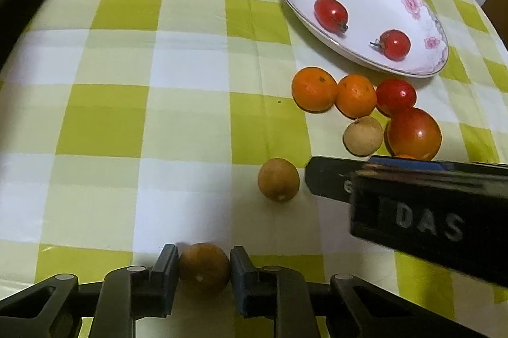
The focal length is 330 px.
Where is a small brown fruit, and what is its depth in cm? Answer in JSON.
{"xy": [279, 179], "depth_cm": 18.0}
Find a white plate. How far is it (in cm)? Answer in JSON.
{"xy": [377, 2], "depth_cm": 28.0}
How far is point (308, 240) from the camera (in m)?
0.19
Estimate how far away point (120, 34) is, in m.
0.23
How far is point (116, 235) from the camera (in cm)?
17.5
